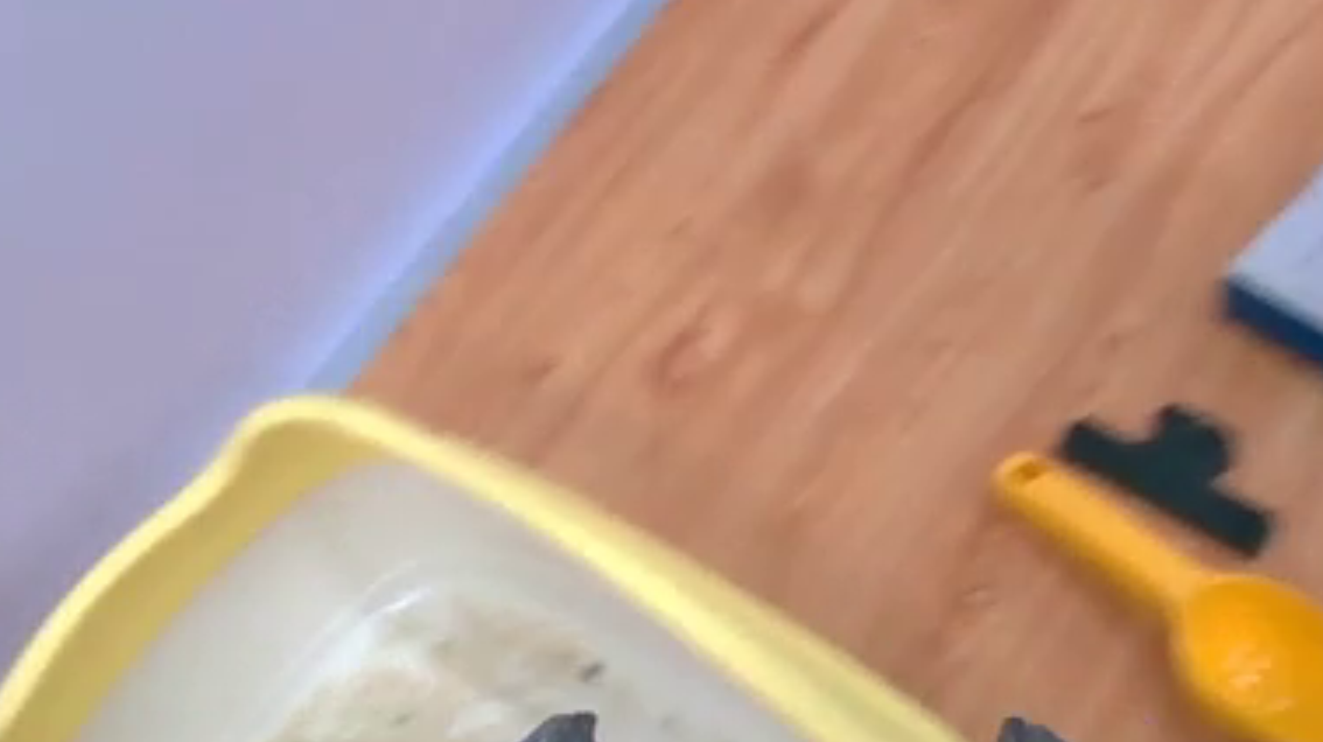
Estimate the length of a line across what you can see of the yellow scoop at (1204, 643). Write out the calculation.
True size ≈ 5.2 cm
Edge pixels: (1180, 683), (1247, 572)
Apparent size = √((1247 - 1180)² + (683 - 572)²) = 130 px
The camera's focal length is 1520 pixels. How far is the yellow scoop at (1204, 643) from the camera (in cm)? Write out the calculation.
Depth = focal length × true size / apparent size = 1520 × 5.2 / 130 = 60.8 cm
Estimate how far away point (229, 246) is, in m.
0.714
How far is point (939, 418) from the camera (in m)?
0.699
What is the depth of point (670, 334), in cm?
74.8
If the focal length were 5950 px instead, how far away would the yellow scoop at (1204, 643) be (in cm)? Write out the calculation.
Depth = focal length × true size / apparent size = 5950 × 5.2 / 130 = 238.0 cm
